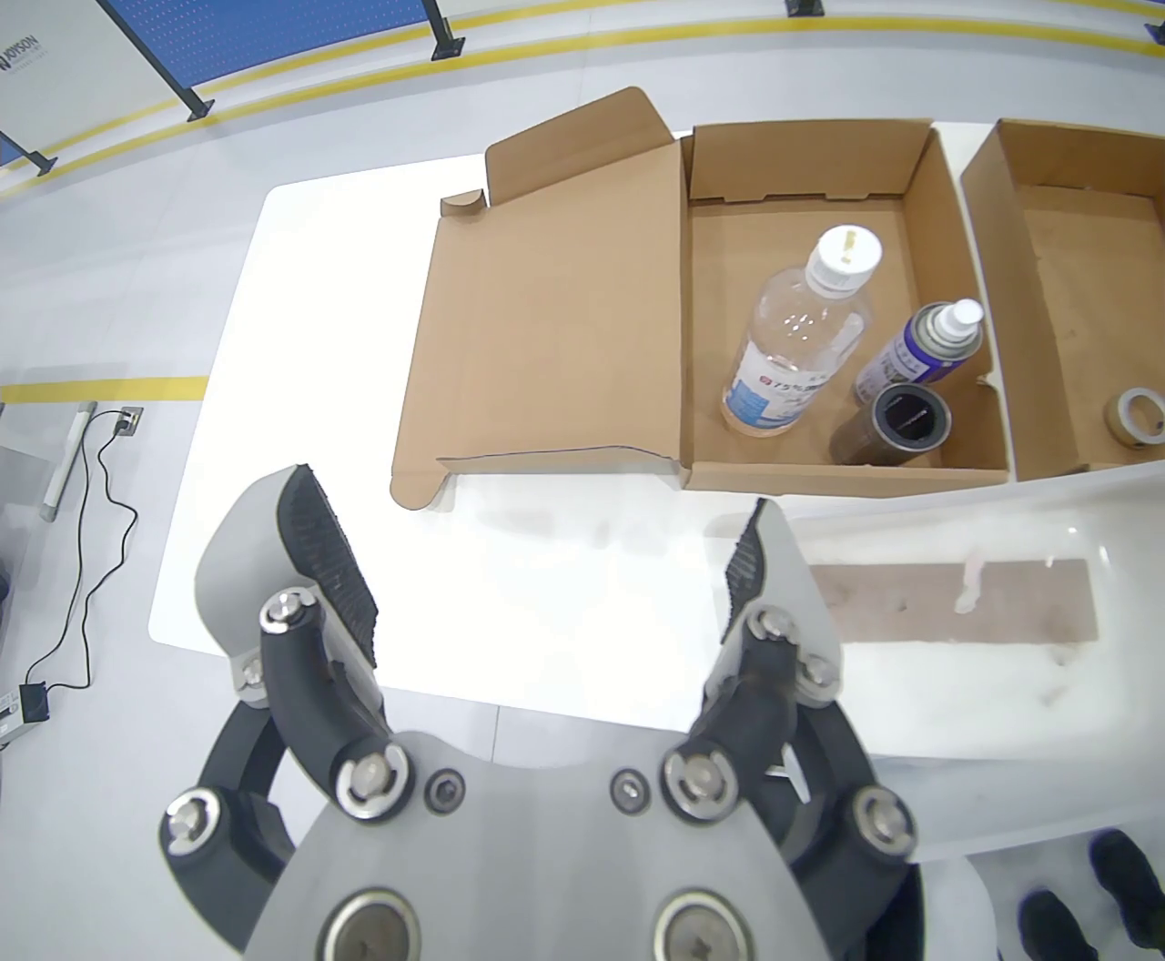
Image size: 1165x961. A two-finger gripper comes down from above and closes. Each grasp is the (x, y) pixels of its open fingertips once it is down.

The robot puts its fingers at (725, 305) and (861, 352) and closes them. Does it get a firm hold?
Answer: No

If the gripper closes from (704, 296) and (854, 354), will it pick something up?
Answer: No

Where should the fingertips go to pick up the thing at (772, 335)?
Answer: [[751, 265], [898, 327]]

